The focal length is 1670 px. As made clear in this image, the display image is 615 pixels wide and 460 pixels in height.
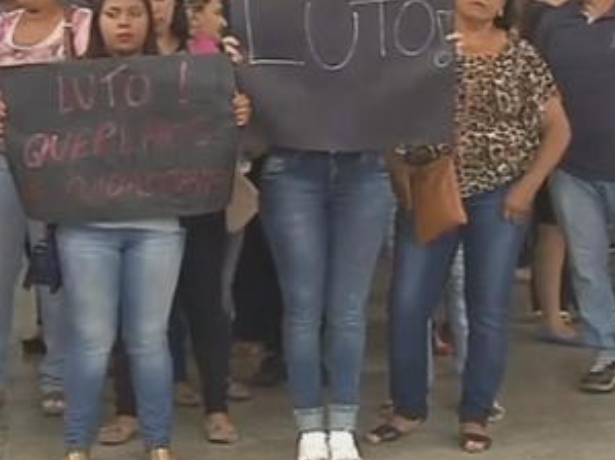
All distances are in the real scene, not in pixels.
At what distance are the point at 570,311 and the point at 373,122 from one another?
3.52 m

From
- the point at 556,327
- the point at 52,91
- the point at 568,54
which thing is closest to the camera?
the point at 52,91

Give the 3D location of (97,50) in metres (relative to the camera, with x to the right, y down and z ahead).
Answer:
(-0.71, -0.61, 5.67)

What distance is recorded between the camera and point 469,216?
5.97 meters

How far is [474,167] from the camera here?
5908mm

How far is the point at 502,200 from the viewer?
5940 mm

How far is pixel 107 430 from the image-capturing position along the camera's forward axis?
622 cm

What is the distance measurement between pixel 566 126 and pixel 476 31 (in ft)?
1.60

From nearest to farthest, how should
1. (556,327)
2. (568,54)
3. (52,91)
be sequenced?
(52,91) < (568,54) < (556,327)

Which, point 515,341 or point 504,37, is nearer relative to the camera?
point 504,37

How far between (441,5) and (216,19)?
64.1 inches

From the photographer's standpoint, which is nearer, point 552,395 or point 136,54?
point 136,54

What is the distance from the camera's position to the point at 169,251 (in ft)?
18.4

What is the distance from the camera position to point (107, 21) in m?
5.62

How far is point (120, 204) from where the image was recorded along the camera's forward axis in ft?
18.0

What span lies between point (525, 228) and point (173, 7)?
1.53m

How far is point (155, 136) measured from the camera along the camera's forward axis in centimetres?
555

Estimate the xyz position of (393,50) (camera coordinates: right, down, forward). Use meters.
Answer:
(0.29, -0.61, 5.62)

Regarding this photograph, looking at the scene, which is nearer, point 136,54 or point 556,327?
point 136,54

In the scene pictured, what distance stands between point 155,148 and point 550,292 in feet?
10.6

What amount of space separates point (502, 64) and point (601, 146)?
38.6 inches

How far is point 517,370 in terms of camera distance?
754cm

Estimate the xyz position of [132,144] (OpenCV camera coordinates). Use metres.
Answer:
(-0.58, -0.28, 5.53)
